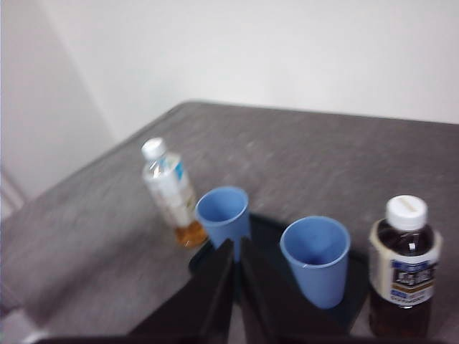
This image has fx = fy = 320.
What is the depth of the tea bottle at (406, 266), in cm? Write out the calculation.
True span ≈ 6.6 cm
Opposite edges: (369, 266), (436, 266)
Span in the image = 436 − 369 = 67 px
Distance from the camera = focal length × true span / span in the image = 320 × 6.6 / 67 = 31.5 cm
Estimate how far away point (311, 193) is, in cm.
63.7
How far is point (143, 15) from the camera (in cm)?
103.9
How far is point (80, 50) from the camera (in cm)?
136.7
